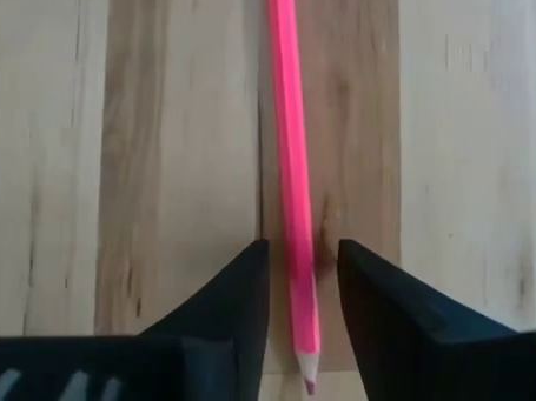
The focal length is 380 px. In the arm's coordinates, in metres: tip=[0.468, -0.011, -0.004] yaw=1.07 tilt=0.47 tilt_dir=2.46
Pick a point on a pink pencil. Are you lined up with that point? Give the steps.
Pink pencil: at (289, 154)
Where the gripper would land: (309, 255)
Gap right in the image ~ -0.006 m
Gap up in the image ~ 0.028 m
Image right, in the arm's axes = (cos(yaw), sin(yaw)) = (cos(1.07), sin(1.07)) = (0.480, 0.877)
Image up, in the arm's axes = (-sin(yaw), cos(yaw)) = (-0.877, 0.480)
Move = gap right * image right + gap up * image up = -0.006 * (0.480, 0.877) + 0.028 * (-0.877, 0.480) = (-0.027, 0.008) m
Goal = tip + move = (0.468, -0.011) + (-0.027, 0.008) = (0.441, -0.003) m
Distance to move = sqrt((-0.027)**2 + 0.008**2) = 0.028 m
Lined up (within 0.02 m)? 0.028 >= 0.02, so no
